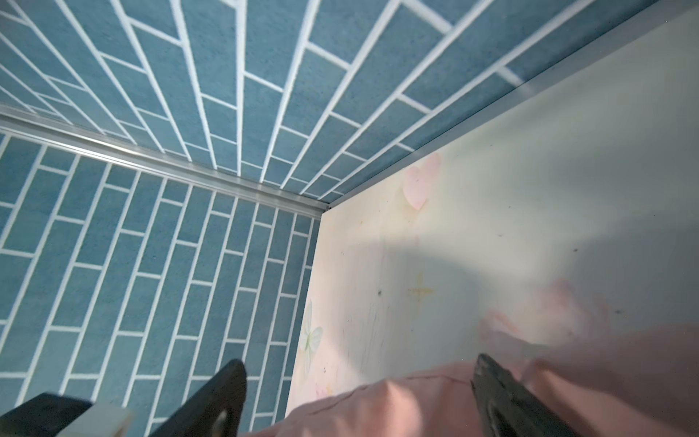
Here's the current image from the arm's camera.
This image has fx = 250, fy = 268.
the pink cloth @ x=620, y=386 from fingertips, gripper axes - 100 millimetres right / 3 millimetres down / 7 millimetres back
